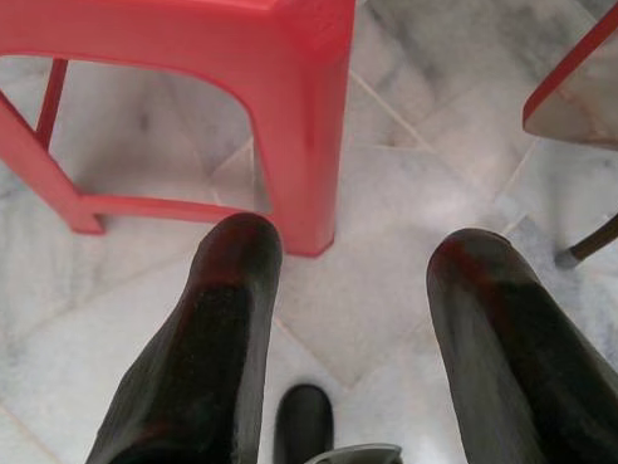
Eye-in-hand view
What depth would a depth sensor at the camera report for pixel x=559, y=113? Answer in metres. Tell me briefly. Maybe 0.41 m.
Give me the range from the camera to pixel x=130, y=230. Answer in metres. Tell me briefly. Around 0.66 m.
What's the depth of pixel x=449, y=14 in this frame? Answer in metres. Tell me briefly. Depth: 0.76 m.
